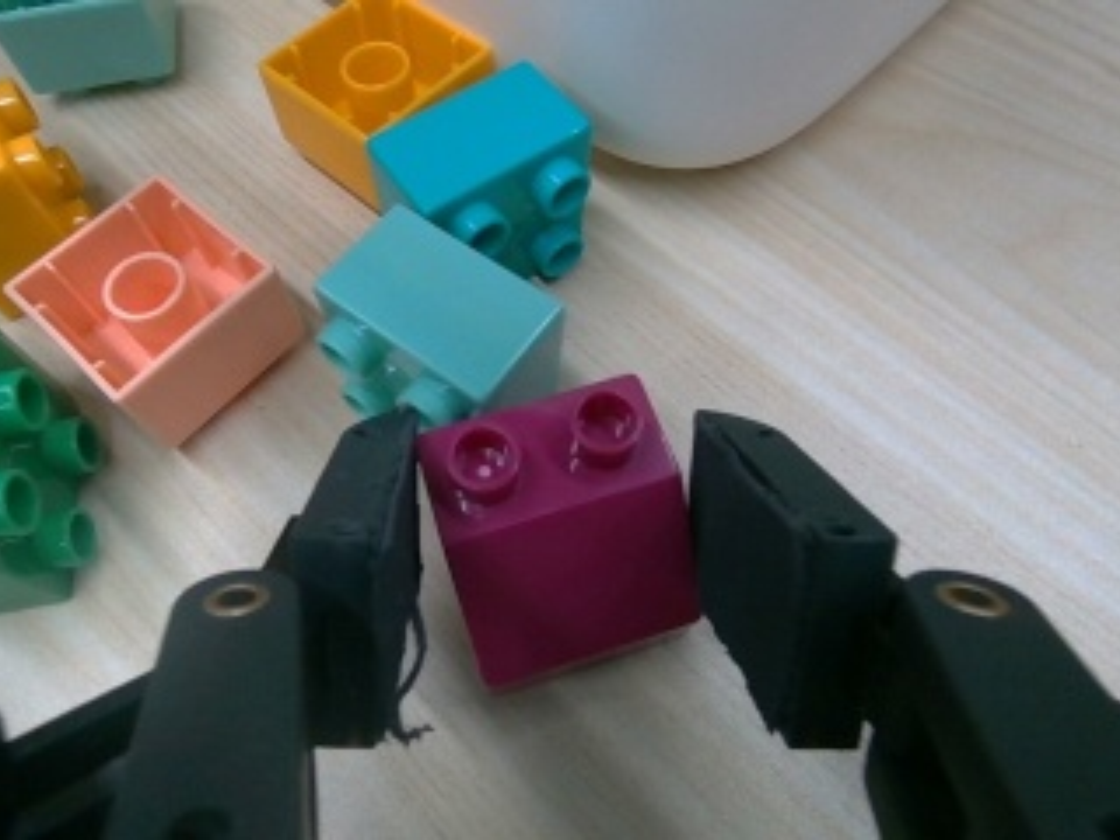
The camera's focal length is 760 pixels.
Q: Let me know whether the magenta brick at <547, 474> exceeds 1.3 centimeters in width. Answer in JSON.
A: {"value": true}
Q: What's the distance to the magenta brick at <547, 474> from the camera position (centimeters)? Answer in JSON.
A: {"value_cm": 8.5}
